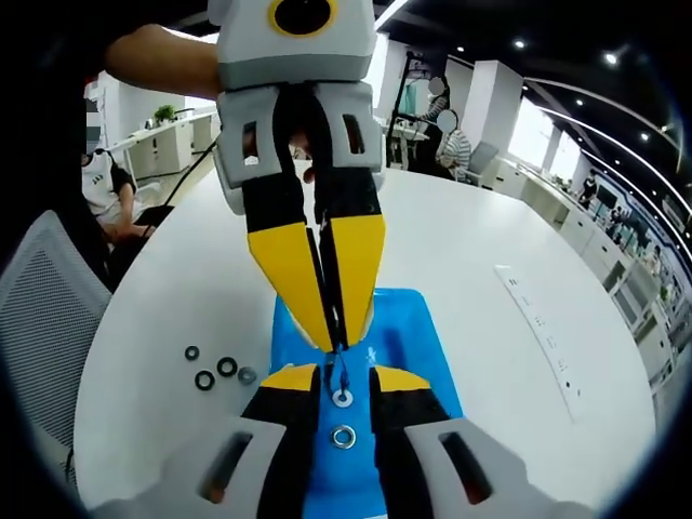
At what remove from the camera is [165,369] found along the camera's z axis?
142 mm

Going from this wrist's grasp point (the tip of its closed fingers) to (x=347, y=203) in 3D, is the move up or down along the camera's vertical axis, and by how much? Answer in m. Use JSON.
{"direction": "up", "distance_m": 0.085}

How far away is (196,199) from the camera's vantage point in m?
0.37

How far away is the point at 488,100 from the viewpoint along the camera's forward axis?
8.286 ft

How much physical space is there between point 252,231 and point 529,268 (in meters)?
0.49

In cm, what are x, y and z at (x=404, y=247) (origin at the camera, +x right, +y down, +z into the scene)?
(8.7, -2.6, 33.7)

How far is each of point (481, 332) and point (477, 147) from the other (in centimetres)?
242.6

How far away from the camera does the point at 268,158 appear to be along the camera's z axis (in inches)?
3.18

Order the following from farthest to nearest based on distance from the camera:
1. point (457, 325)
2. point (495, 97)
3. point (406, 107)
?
point (495, 97) → point (406, 107) → point (457, 325)

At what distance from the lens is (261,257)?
74 millimetres

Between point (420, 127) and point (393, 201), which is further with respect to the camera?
point (420, 127)

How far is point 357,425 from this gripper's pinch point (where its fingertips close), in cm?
6.5

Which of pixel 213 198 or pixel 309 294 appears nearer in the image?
pixel 309 294

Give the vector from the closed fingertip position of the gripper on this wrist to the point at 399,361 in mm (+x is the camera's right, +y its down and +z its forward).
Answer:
(43, 26, 64)

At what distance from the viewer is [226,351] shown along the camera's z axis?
174 millimetres

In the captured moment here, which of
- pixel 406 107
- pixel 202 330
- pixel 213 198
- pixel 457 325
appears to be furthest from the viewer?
pixel 406 107

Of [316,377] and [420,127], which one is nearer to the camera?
[316,377]

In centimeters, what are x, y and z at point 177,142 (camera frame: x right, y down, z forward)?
(-228.0, -164.8, 210.5)

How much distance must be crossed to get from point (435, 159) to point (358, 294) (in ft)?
7.49

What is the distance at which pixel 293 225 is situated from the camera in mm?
77

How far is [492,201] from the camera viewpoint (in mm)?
635

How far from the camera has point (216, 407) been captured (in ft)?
0.44

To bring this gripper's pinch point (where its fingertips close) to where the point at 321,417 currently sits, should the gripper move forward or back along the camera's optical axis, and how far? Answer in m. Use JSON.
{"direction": "forward", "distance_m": 0.020}

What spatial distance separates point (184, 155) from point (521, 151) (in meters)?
6.15

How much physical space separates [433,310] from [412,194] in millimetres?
354

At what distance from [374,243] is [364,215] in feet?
0.04

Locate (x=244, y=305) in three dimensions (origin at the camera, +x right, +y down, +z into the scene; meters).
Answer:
(-0.106, 0.042, 0.217)
